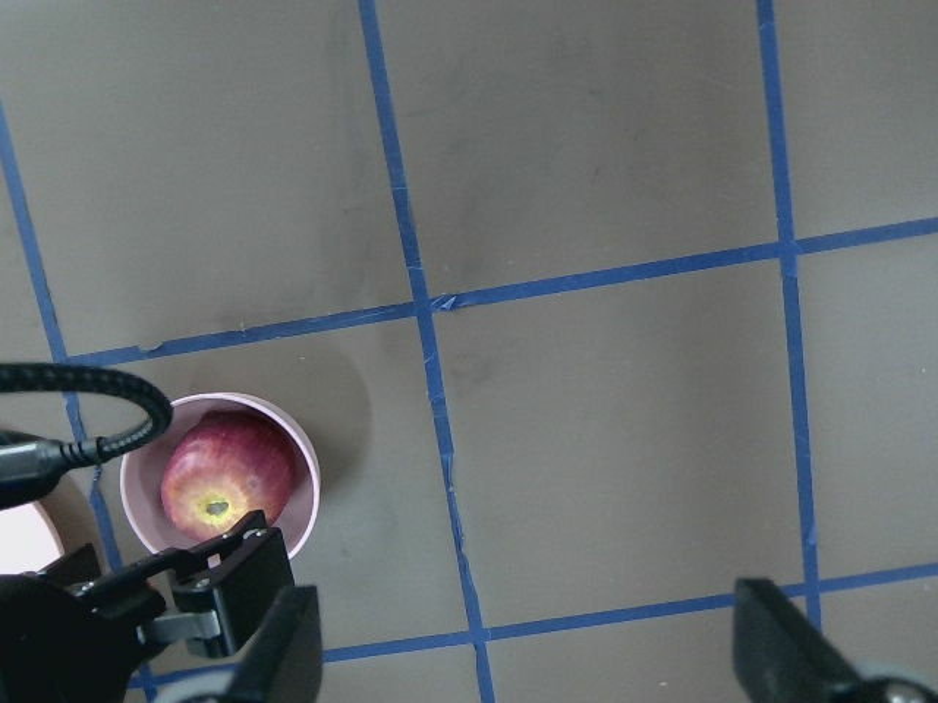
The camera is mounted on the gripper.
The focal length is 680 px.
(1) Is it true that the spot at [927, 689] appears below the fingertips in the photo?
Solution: yes
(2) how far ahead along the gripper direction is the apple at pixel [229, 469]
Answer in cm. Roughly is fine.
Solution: 23 centimeters
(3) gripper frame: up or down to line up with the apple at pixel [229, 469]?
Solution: down
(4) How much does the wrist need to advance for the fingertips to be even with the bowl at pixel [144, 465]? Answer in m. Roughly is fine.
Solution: 0.26 meters
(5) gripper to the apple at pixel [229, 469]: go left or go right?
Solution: left
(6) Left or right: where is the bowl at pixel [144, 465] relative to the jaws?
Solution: left
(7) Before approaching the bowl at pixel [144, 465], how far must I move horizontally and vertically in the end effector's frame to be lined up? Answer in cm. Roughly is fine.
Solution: left by 22 centimeters / down by 4 centimeters
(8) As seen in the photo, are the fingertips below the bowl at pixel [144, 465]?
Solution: yes
